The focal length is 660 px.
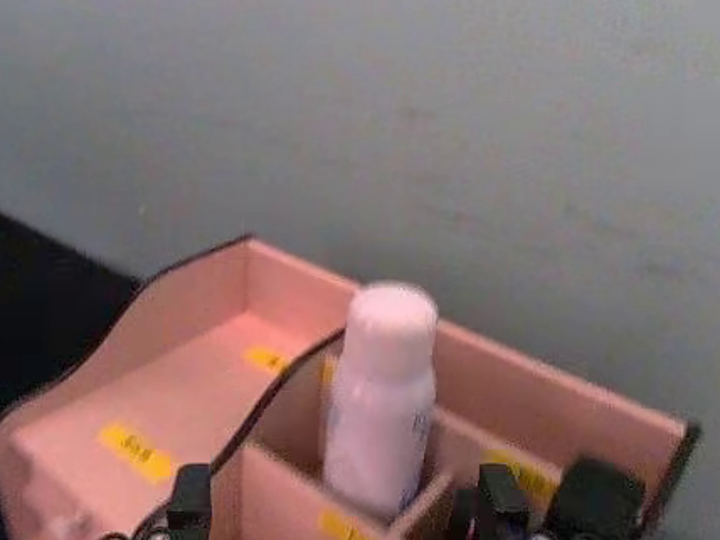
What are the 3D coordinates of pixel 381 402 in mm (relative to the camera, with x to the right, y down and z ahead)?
(8, 53, 263)

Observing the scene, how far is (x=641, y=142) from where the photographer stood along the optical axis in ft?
1.155

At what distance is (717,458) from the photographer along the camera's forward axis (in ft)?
1.289

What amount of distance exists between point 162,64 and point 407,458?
0.391 metres

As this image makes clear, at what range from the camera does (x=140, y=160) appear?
0.585m

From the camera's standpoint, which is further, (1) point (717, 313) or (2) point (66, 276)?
(2) point (66, 276)

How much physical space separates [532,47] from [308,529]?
271mm

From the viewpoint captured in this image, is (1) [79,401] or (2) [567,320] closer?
(1) [79,401]

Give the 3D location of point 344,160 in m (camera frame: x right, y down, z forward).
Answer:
(-0.012, -0.076, 0.460)

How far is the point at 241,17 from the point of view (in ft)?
1.522

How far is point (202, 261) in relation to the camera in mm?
400

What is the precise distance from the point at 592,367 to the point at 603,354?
0.039ft

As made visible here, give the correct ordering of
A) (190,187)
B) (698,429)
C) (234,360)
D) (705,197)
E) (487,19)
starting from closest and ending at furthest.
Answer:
(698,429) → (705,197) → (487,19) → (234,360) → (190,187)

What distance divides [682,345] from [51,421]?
1.135ft

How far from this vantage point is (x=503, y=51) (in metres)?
0.373

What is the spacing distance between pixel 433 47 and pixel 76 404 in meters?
0.287

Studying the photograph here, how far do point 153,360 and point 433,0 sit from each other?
26.7 cm

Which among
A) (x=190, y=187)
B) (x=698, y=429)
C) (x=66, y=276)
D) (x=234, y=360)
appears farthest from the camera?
(x=66, y=276)

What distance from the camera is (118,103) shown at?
0.572 metres

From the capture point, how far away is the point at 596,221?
380 mm

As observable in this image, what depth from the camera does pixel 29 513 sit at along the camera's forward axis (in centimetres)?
34.9

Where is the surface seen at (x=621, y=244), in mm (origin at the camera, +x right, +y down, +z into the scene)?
(144, -14, 377)
